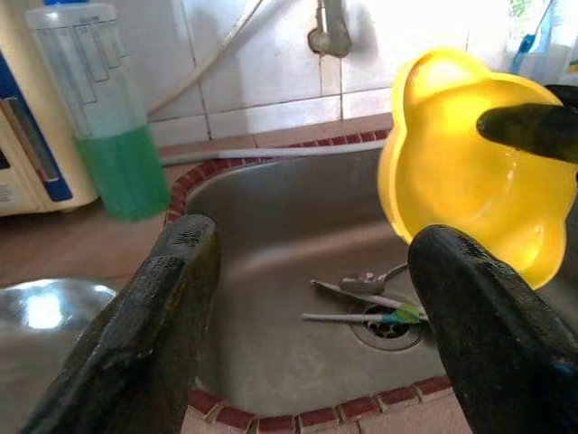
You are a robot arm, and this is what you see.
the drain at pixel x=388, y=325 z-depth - 41 cm
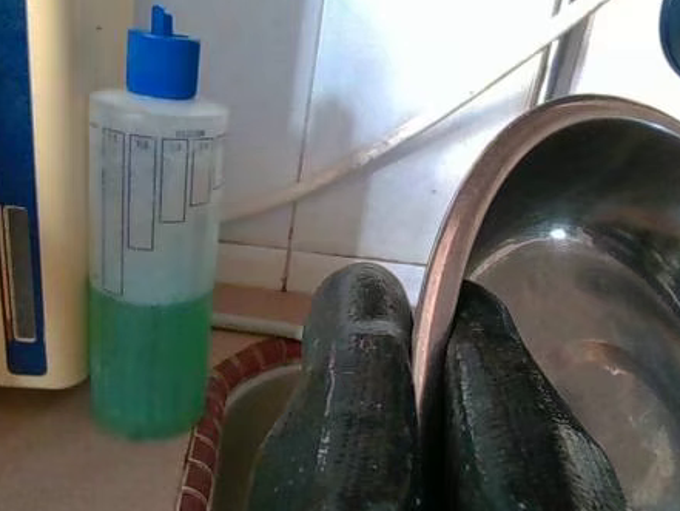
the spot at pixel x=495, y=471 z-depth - 6 cm
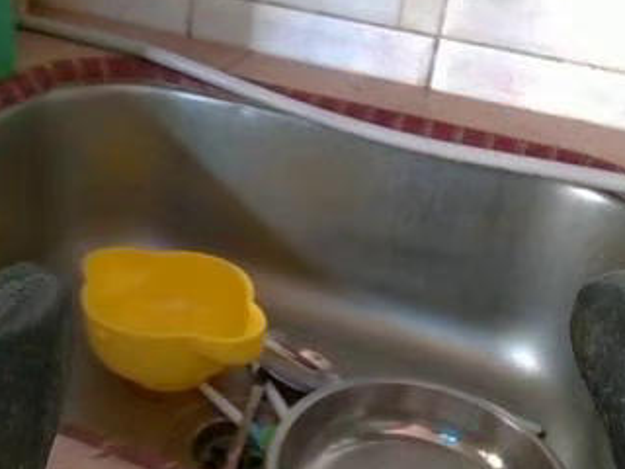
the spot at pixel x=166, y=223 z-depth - 56 cm
